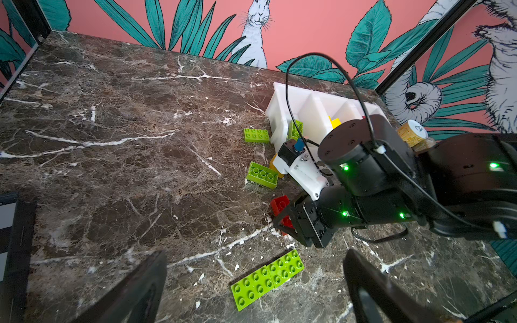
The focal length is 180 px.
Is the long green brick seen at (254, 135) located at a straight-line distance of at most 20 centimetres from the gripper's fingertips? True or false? False.
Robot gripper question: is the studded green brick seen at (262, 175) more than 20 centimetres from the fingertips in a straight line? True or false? True.
